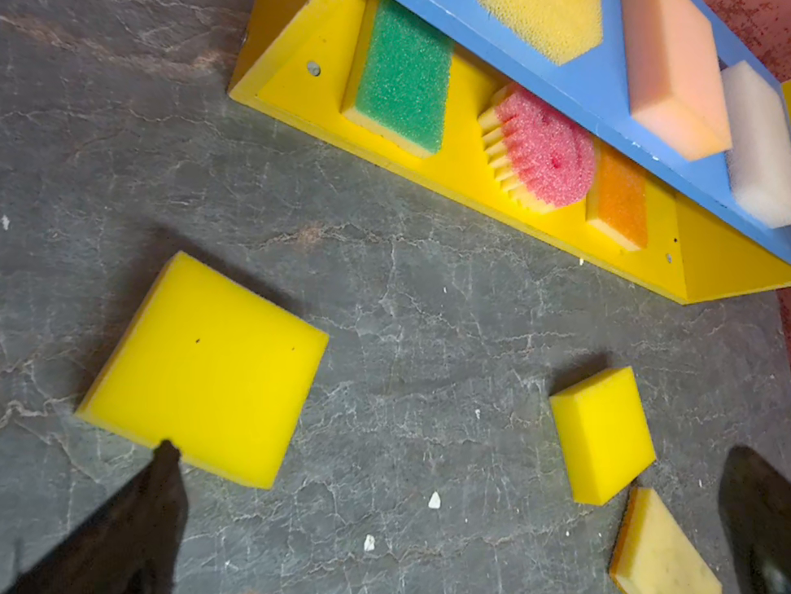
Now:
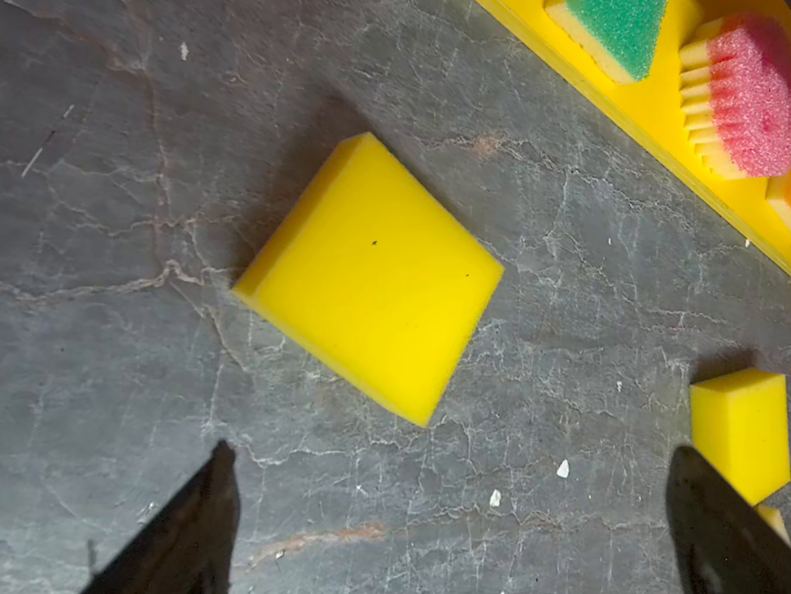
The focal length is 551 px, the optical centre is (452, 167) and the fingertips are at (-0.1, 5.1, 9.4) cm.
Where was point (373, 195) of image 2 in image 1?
[192, 300]
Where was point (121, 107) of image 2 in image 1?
out of view
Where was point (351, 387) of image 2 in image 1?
[205, 474]
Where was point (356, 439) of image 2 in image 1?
[219, 520]
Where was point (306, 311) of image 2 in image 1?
[141, 415]
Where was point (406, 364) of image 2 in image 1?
[246, 439]
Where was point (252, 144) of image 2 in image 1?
[80, 285]
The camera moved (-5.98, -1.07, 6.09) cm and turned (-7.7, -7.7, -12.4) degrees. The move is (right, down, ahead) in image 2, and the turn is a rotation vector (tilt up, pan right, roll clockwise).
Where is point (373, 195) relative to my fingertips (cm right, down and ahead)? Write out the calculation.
In image 1: (192, 300)
Lens distortion: small
Without the rotation = (192, 300) rotated by (7.7, 7.7, 12.4) degrees = (268, 172)
Shift in x = 268 - 373 = -105 px
Pixels from centre = 268 - 452 = -184 px
Depth = (focal length * move right - pixels from centre * move ahead) / shift = (551 * (-5.98) - (-184) * 6.09) / (-105) = (-3294.98 - (-1120.56)) / (-105) = -2174.42 / (-105) = 20.7 cm
Right of the camera = (x - centre x) * depth / focal length = (373 - 452) * 20.7 / 551 = -3.0 cm
Down from the camera = (y - centre y) * depth / focal length = (195 - 167) * 20.7 / 551 = 1.1 cm
Offset = (right, down, depth) - fingertips = (-3.0, 1.1, 20.7) - (-0.1, 5.1, 9.4) = (-2.9, -4.0, 11.3) cm
Between the fingers? no
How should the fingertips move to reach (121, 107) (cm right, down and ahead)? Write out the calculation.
In image 1: out of view, so can't triangulate
Depth: about 18.6 cm
Right of the camera = (x - centre x) * depth / focal length = (121 - 452) * 18.6 / 551 = -11.2 cm
Down from the camera = (y - centre y) * depth / focal length = (107 - 167) * 18.6 / 551 = -2.0 cm
Offset = (right, down, depth) - fingertips = (-11.2, -2.0, 18.6) - (-0.1, 5.1, 9.4) = (-11.1, -7.1, 9.2) cm
Between the fingers? no
